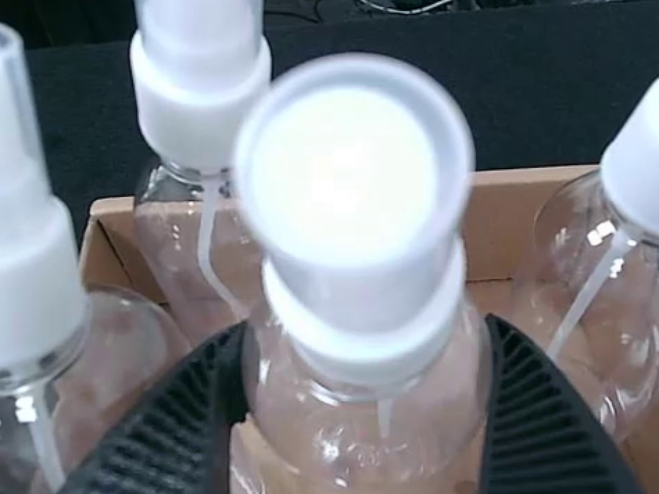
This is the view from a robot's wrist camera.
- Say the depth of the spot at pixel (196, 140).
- About 10.9 centimeters
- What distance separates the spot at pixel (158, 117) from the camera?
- About 10.8 centimeters
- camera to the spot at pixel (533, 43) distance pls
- About 29.7 centimeters
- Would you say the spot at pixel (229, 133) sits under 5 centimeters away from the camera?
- No
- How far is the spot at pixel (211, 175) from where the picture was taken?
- About 11.9 centimeters
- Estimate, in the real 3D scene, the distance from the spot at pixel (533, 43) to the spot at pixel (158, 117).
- About 23.8 centimeters
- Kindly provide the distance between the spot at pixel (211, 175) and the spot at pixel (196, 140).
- About 1.0 centimeters
